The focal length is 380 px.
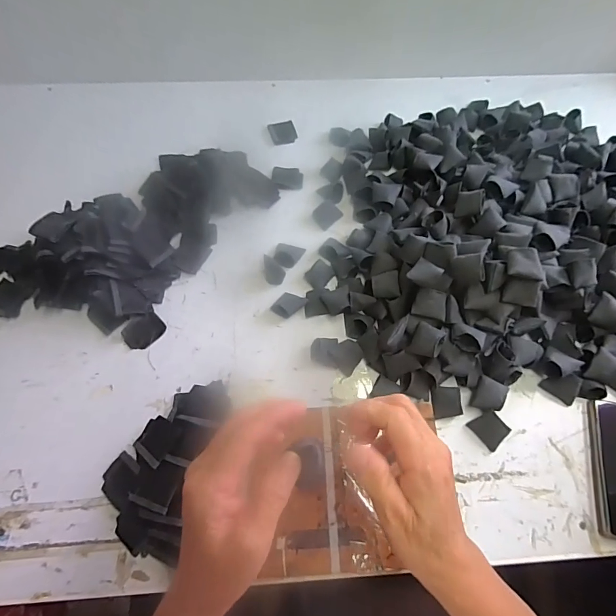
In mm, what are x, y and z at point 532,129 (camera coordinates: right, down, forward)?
(416, -329, 721)

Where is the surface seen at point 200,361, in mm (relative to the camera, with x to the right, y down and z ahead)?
(-146, 74, 519)

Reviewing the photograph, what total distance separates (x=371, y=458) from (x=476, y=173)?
0.518 metres

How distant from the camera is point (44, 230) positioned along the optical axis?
1.679ft

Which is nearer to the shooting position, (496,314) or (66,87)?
(496,314)

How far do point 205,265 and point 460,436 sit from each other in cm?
43.0

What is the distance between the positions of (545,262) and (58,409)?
2.229 feet

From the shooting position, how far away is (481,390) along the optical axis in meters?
0.475

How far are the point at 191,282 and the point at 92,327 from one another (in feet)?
0.481

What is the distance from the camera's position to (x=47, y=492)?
0.439 m

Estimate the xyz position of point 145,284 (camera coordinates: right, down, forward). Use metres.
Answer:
(-0.229, -0.032, 0.546)

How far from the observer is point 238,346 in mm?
529

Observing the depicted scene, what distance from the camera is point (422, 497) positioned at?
21.7 centimetres

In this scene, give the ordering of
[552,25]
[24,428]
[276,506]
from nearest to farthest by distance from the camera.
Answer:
[276,506]
[24,428]
[552,25]

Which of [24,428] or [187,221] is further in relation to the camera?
[187,221]

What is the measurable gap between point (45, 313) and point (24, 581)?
32.9 centimetres

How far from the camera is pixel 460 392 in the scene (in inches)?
19.55

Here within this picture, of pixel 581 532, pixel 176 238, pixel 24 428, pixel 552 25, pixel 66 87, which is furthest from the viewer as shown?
pixel 66 87

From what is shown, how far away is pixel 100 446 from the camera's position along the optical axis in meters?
0.463

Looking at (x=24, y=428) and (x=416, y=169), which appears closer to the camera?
(x=24, y=428)

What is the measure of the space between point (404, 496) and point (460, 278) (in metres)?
0.327

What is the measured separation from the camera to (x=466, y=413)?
48.1cm

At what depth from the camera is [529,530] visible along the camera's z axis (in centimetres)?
41.9
